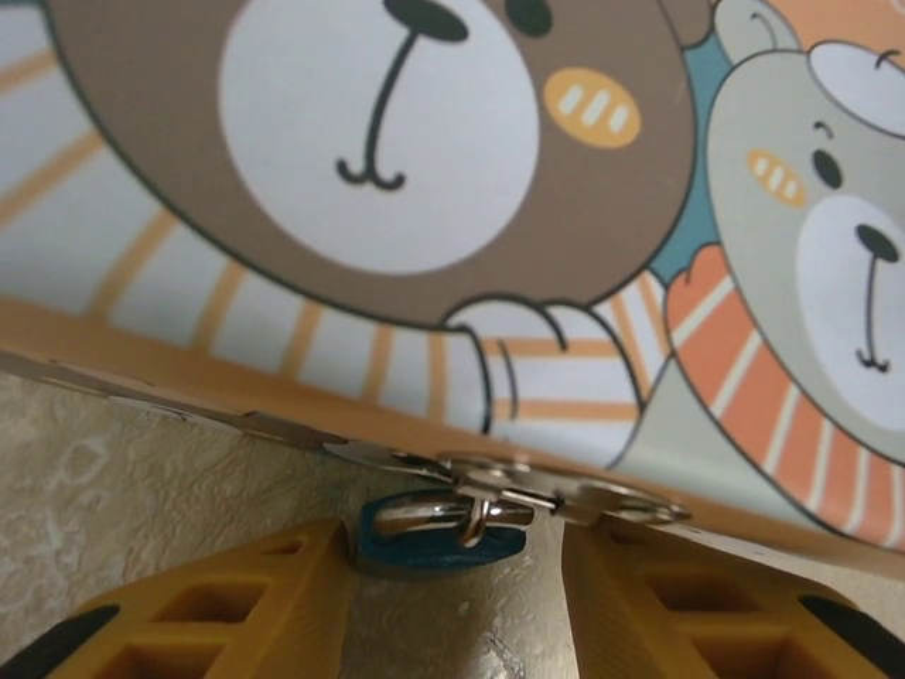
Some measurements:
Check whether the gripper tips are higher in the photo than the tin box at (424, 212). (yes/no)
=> no
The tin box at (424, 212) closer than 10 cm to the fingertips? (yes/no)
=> yes
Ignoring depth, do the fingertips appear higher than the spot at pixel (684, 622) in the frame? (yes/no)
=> yes
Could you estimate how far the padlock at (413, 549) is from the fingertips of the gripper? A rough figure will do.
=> about 1 cm
